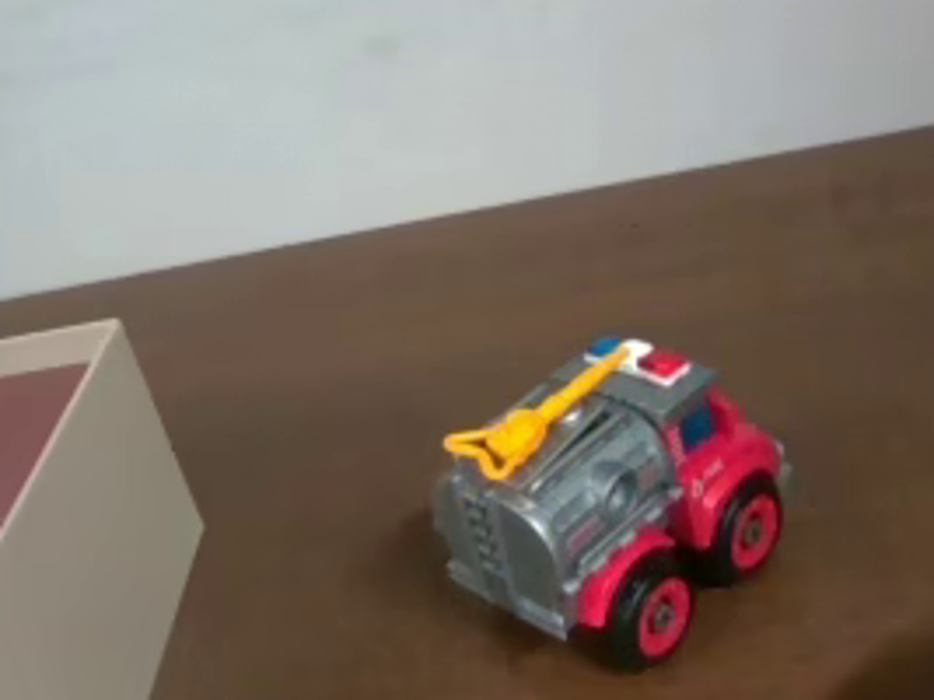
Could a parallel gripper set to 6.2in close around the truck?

Yes.

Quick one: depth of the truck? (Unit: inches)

11.6in.

